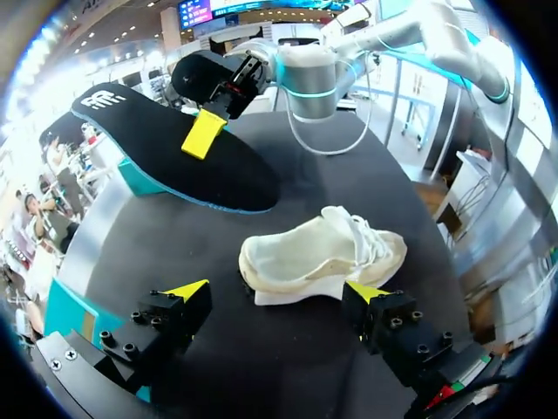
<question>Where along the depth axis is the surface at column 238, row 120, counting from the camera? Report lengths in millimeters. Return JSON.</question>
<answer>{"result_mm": 864}</answer>
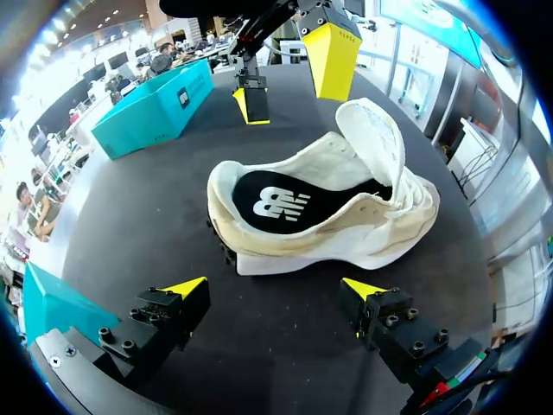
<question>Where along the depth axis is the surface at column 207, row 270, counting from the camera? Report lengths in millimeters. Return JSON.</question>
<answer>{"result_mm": 209}</answer>
